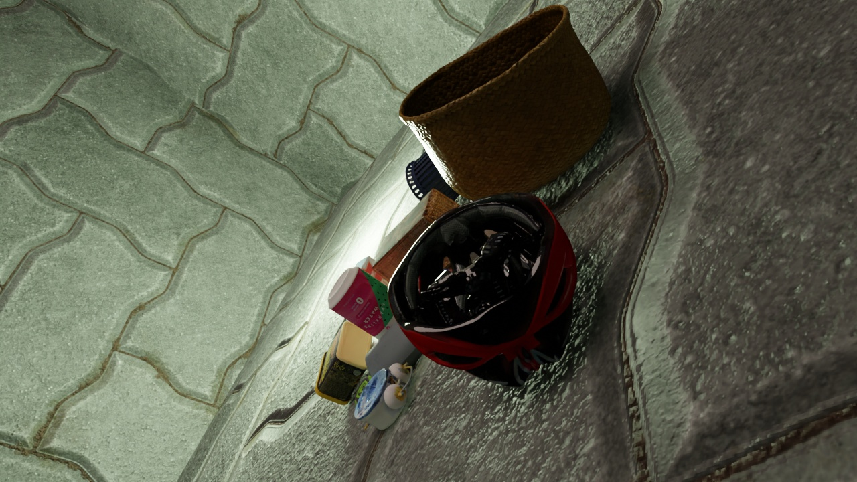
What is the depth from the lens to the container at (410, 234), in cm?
119.0
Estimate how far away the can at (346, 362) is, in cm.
121.2
